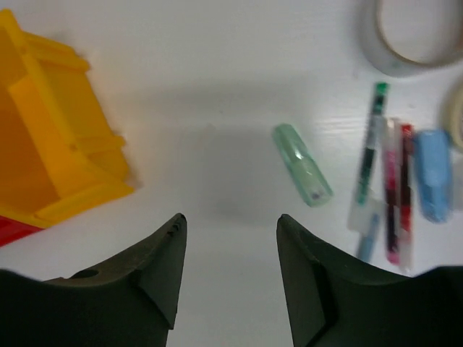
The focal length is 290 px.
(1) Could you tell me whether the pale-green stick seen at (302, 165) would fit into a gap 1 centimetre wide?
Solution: no
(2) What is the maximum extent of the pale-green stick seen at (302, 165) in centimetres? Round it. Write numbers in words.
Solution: nine centimetres
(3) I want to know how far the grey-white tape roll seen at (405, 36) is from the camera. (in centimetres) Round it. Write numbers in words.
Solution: twenty-four centimetres
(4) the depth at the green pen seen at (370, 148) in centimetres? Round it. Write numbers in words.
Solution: twenty-six centimetres
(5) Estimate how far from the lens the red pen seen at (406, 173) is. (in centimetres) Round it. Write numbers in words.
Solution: twenty-six centimetres
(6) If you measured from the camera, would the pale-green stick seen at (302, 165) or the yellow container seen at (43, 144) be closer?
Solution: the pale-green stick
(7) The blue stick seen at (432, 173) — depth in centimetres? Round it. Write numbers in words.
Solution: twenty-five centimetres
